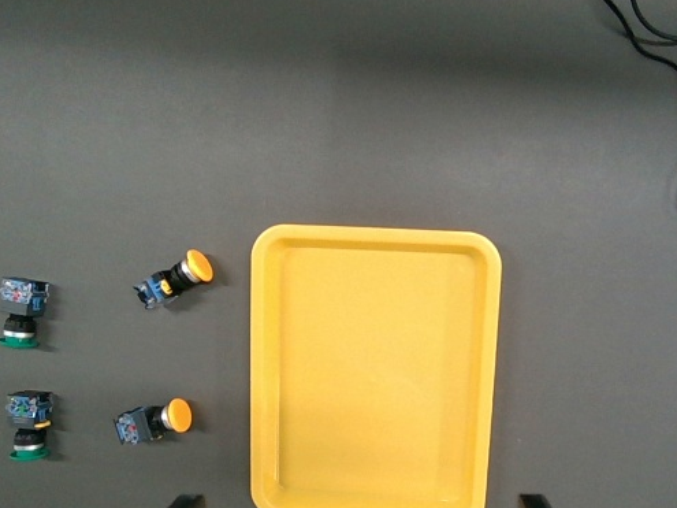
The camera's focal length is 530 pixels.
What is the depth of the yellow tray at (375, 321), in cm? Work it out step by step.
Real size ~ 26.2 cm
Opposite edges: (252, 373), (493, 383)
Apparent size = sqrt((493 - 252)**2 + (383 - 373)**2) = 241 px
Distance = focal length * real size / apparent size = 530 * 26.2 / 241 = 57.6 cm
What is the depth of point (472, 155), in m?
0.57
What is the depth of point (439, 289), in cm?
58.4
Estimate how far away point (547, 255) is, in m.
0.57
